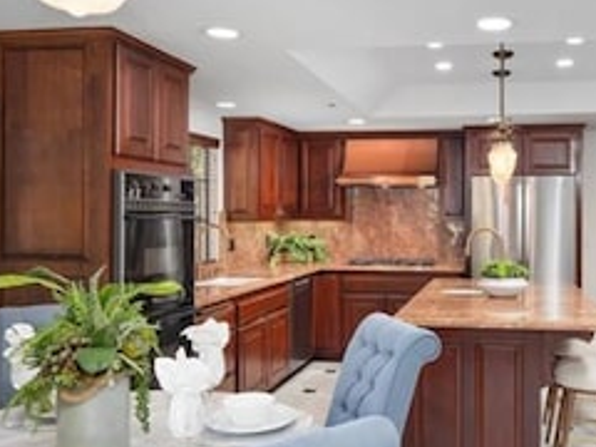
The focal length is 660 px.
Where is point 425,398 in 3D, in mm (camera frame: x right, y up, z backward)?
(659, -879, -3198)

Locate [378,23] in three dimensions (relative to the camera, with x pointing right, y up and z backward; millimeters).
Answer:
(389, 899, -2966)

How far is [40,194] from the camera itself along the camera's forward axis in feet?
11.1

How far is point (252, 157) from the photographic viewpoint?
592 cm

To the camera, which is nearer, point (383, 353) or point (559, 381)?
point (383, 353)

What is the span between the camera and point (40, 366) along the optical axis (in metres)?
1.78

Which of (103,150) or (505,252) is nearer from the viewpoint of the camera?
(103,150)

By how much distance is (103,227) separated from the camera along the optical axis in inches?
129

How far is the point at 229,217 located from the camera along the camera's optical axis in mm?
5905

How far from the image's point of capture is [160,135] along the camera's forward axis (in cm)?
368

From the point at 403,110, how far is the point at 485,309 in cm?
275

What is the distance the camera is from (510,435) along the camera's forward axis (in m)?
3.04

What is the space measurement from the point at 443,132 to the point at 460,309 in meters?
3.29

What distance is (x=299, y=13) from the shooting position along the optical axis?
9.49 ft

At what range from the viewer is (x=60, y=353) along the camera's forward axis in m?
1.74

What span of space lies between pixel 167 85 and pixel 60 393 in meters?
2.30

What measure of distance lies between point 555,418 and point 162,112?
281 centimetres

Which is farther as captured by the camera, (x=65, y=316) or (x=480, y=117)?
(x=480, y=117)

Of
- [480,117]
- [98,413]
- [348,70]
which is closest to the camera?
[98,413]

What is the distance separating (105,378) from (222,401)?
0.63m

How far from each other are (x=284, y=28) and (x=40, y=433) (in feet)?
6.46

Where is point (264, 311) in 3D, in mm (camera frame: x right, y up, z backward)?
(-205, -682, -5137)

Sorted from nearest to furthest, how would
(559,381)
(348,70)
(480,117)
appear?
(559,381), (348,70), (480,117)
